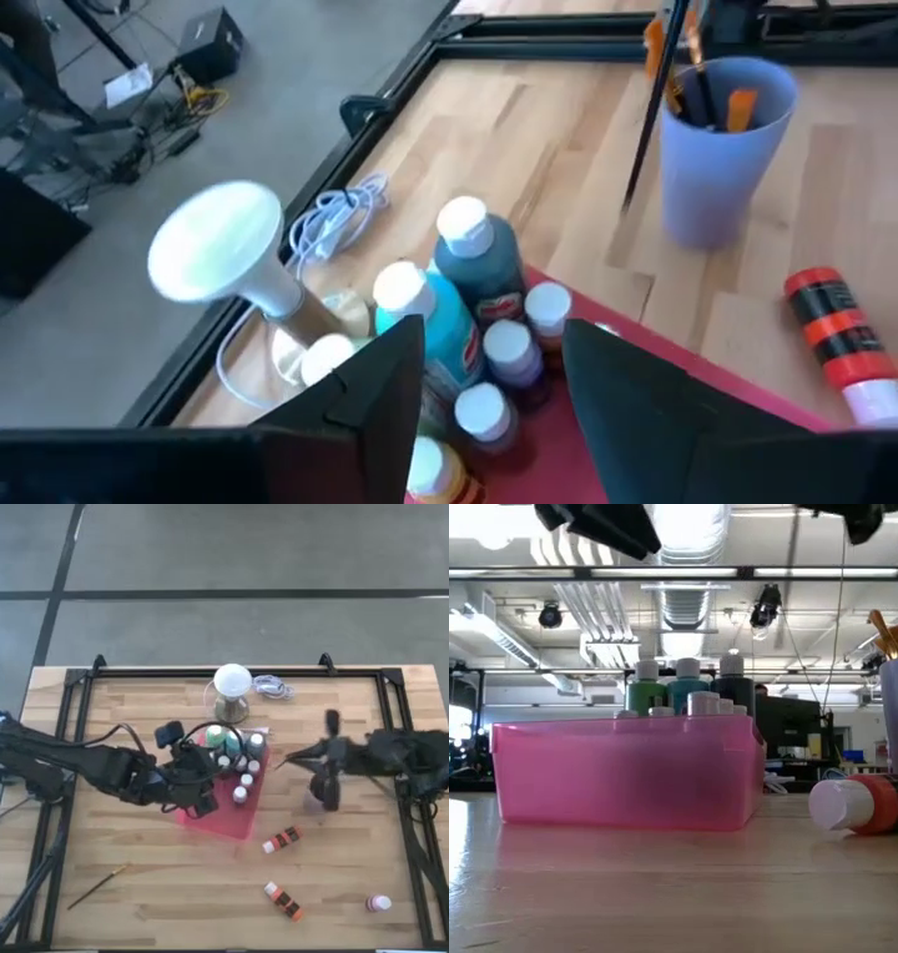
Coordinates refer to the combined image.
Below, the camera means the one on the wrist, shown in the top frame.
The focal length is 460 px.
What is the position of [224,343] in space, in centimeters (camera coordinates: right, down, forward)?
(-21.3, 8.1, 41.9)

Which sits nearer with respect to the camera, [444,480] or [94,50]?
[444,480]

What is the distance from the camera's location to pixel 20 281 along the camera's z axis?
6.905 ft

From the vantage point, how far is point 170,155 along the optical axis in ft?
8.38

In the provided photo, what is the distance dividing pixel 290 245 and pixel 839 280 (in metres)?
0.47

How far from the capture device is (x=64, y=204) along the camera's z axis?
8.012 ft

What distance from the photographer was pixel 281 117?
2439 mm

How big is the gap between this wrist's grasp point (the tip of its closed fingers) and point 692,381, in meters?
0.05

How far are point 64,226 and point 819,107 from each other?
9.489 feet

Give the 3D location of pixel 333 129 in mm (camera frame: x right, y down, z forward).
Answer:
(-589, -625, 2232)

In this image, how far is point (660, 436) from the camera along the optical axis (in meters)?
0.07

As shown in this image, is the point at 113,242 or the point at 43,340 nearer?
the point at 43,340

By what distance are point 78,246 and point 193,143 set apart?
0.79 metres

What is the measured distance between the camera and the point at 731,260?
35.7cm

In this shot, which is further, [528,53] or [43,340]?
[43,340]

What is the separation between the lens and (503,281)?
0.26m

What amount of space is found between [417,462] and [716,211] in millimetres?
277

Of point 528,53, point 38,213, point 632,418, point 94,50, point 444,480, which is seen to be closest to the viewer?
point 632,418

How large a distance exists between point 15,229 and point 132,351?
949mm

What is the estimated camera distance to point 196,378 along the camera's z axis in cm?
43.8

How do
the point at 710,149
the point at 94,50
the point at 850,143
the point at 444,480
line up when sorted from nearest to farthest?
the point at 444,480 < the point at 710,149 < the point at 850,143 < the point at 94,50

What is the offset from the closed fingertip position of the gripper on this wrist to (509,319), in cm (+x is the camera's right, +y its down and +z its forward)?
(2.6, 2.2, 18.1)

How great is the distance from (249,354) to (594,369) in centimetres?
42.9

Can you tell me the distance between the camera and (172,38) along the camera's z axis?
10.595 ft

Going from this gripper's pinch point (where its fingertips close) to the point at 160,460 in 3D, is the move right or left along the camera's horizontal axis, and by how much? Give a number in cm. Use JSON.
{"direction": "left", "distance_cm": 3.3}

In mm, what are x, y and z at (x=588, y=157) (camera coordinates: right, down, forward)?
(139, -101, 464)

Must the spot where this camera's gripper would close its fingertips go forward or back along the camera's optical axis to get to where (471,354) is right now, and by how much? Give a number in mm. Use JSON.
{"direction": "forward", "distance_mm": 161}
